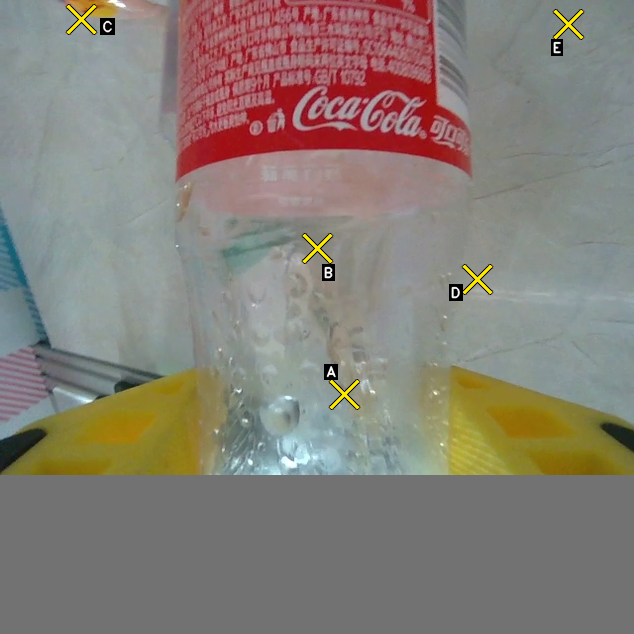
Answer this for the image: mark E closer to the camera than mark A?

nope

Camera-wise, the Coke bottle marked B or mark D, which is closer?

the Coke bottle marked B

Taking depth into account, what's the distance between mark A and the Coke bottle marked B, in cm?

2.3 cm

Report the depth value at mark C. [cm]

30.9 cm

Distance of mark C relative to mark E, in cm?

33.8 cm

